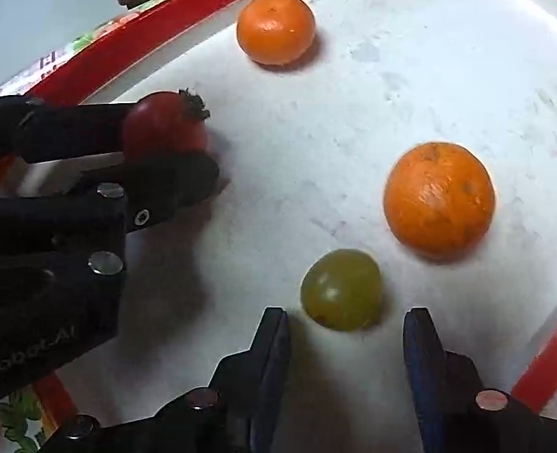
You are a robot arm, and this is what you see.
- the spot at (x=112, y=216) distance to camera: 0.09 meters.
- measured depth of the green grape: 0.12 meters.
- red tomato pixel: (x=163, y=126)
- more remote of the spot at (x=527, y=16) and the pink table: Not in frame.
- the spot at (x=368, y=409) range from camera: 0.12 meters.
